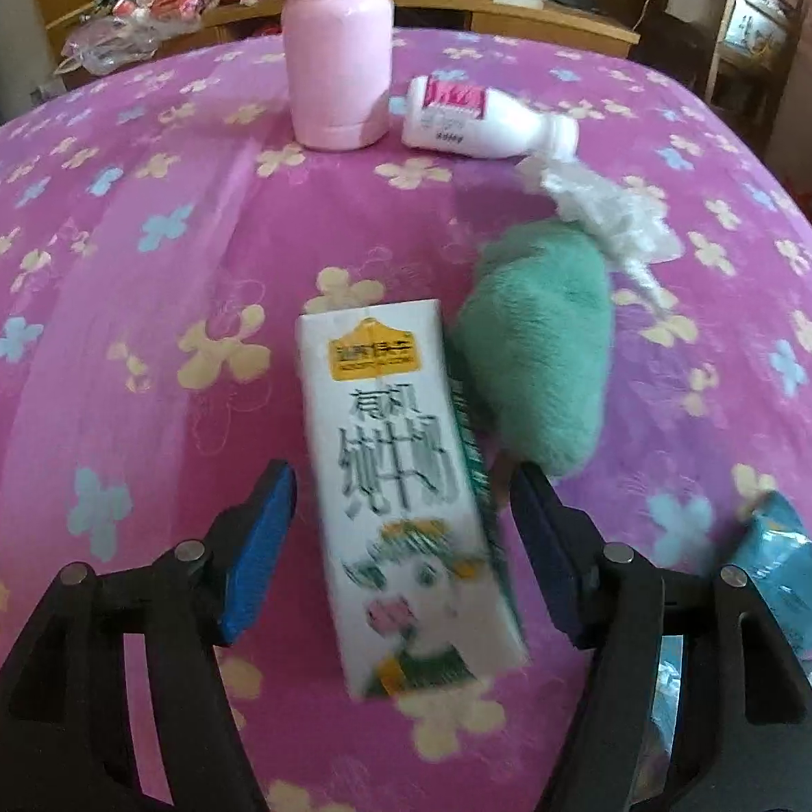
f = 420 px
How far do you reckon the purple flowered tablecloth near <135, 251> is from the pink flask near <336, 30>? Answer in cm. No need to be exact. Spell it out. Seventeen centimetres
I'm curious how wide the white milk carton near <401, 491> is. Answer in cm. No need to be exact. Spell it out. Five centimetres
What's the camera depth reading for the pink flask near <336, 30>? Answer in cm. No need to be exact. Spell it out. Eighteen centimetres
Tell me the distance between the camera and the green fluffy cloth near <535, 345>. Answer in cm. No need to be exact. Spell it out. Twelve centimetres
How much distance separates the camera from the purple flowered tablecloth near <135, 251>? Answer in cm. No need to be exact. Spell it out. Twenty centimetres
